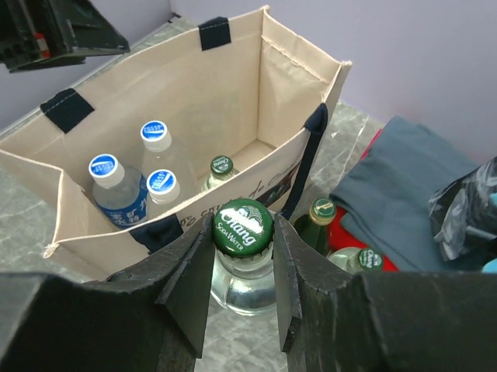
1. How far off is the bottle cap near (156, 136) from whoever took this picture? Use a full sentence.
The bottle cap near (156, 136) lies at roughly 33.5cm from the camera.
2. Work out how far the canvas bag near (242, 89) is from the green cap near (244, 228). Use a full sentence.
The vector from the canvas bag near (242, 89) to the green cap near (244, 228) has a length of 35.5cm.
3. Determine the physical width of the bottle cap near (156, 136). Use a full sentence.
From the image, the width of the bottle cap near (156, 136) is estimated at 2.9cm.
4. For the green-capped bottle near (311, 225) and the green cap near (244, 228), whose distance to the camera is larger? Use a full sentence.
In terms of distance to the camera, between the green-capped bottle near (311, 225) and the green cap near (244, 228) the larger belongs to the green-capped bottle.
